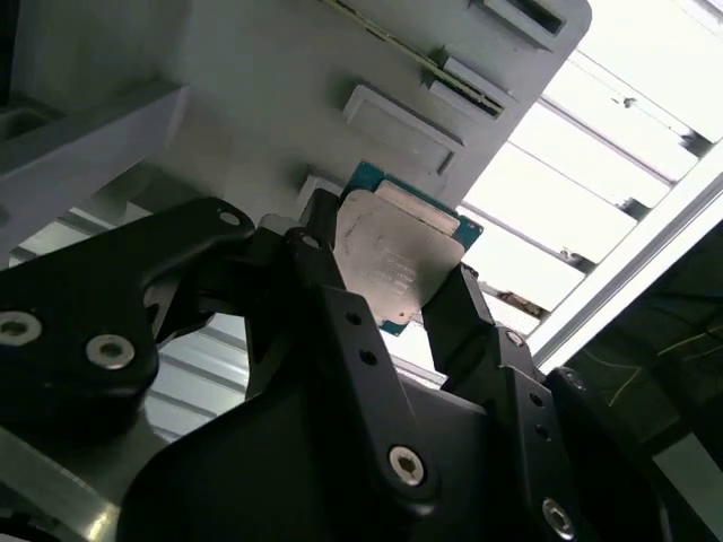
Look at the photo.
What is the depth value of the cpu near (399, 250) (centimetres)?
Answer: 14.6 centimetres
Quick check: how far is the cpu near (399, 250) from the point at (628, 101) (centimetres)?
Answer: 15.0 centimetres
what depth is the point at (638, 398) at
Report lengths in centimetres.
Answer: 140.5 centimetres
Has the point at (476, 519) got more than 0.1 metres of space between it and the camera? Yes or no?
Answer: no
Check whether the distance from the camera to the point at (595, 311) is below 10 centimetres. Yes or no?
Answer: no
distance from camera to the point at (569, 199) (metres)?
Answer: 0.236 metres
